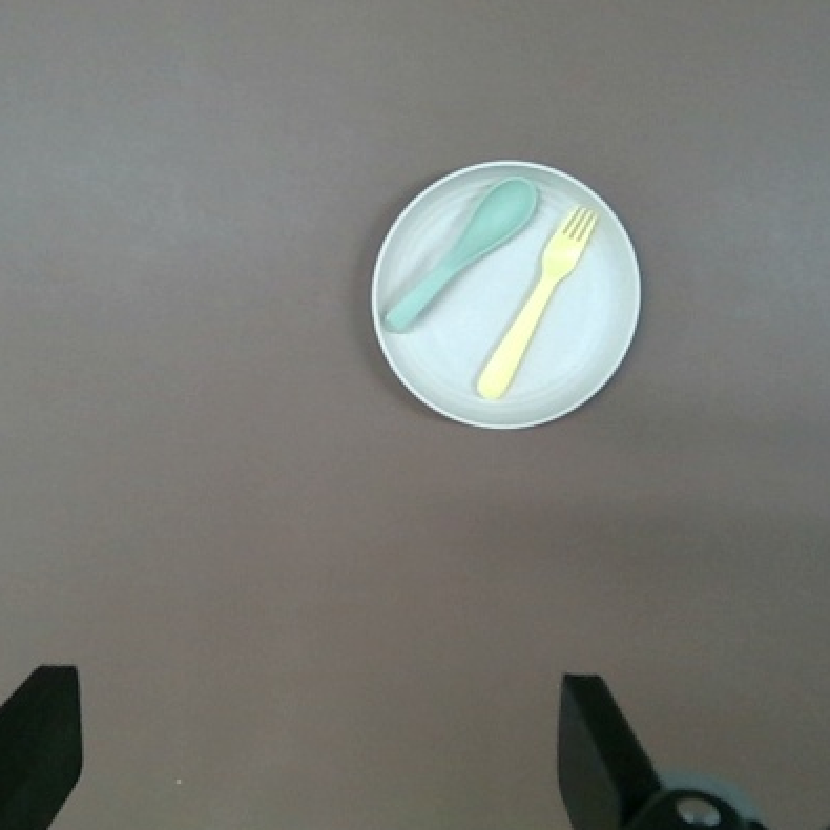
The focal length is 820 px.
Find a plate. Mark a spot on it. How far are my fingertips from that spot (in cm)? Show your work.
Where the fingertips would meet: pixel (321, 720), depth ≈ 16.4 cm
Plate: pixel (587, 328), depth ≈ 62.4 cm
Ahead = object depth − fingertip depth = 62.4 − 16.4 = 46.0 cm
Right of the fingertips ≈ 17.5 cm
Down from the fingertips ≈ -12.6 cm
Straight-line distance = √(ahead² + right² + down²) = √(46.0² + 17.5² + (-12.6)²) = 50.8 cm
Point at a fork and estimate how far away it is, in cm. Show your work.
Position in the image: (564, 251)
Edge pixels: (488, 398), (585, 208)
Size in the image = √((585 − 488)² + (398 − 208)²) = 213 px
Real size ≈ 16.0 cm
Depth = focal length × real size / size in the image = 820 × 16.0 / 213 = 61.6 cm
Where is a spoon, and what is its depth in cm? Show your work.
Position in the image: (503, 213)
Edge pixels: (387, 328), (531, 184)
Size in the image = √((531 − 387)² + (328 − 184)²) = 204 px
Real size ≈ 15.2 cm
Depth = focal length × real size / size in the image = 820 × 15.2 / 204 = 61.1 cm
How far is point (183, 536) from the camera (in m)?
0.67
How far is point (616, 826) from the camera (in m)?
0.12
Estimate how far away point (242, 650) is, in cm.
67.9
